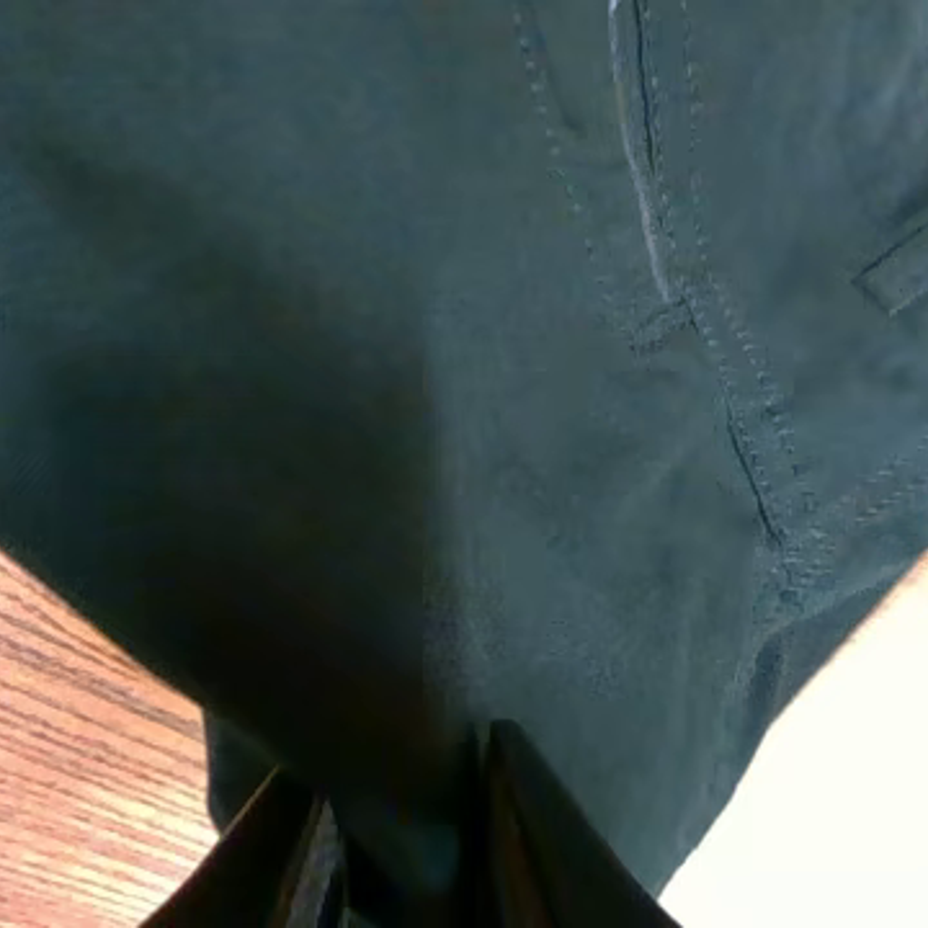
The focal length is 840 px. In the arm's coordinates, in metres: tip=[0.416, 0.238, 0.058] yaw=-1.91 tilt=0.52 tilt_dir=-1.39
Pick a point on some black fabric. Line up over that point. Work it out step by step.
Black fabric: at (338, 305)
Going straight down, the gripper lands at: (242, 564)
Gap right in the image ≈ 0.019 m
Gap up in the image ≈ 0.049 m
Image right, in the arm's axes = (cos(yaw), sin(yaw)) = (cos(-1.91), sin(-1.91)) = (-0.333, -0.943)
Image up, in the arm's axes = (-sin(yaw), cos(yaw)) = (0.943, -0.333)
Move = gap right × image right + gap up × image up = 0.019 × (-0.333, -0.943) + 0.049 × (0.943, -0.333) = (0.040, -0.034) m
New position = tip + move = (0.416, 0.238) + (0.040, -0.034) = (0.456, 0.204) m
Distance to move = √(0.040² + (-0.034)²) = 0.052 m
Lined up before moving (within 0.02 m)? 0.052 ≥ 0.02, so no
